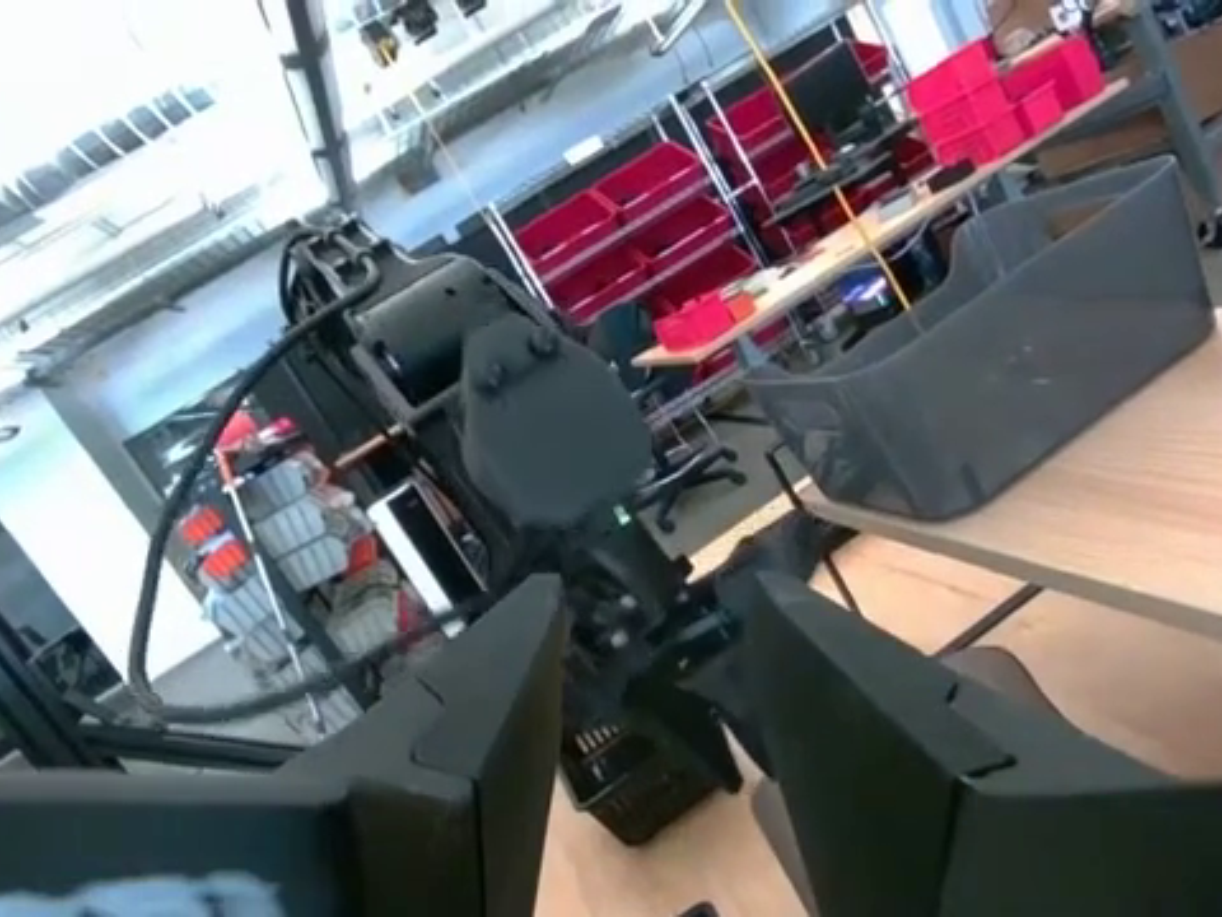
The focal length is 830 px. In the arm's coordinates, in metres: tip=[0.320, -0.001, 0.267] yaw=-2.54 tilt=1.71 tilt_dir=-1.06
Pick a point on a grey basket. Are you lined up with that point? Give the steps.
Grey basket: pixel (1070, 309)
Going straight down, the gripper lands: below the image
Offset right in the image: about 0.192 m
Offset up in the image: about 0.261 m
Image right, in the arm's axes = (cos(yaw), sin(yaw)) = (cos(-2.54), sin(-2.54)) = (-0.824, -0.566)
Image up, in the arm's axes = (-sin(yaw), cos(yaw)) = (0.566, -0.824)
Move = offset right * image right + offset up * image up = 0.192 * (-0.824, -0.566) + 0.261 * (0.566, -0.824) = (-0.010, -0.324) m
New position = tip + move = (0.320, -0.001) + (-0.010, -0.324) = (0.310, -0.325) m
Distance to move = sqrt((-0.010)^2 + (-0.324)^2) = 0.324 m
Lined up (within 0.02 m)? 0.324 >= 0.02, so no
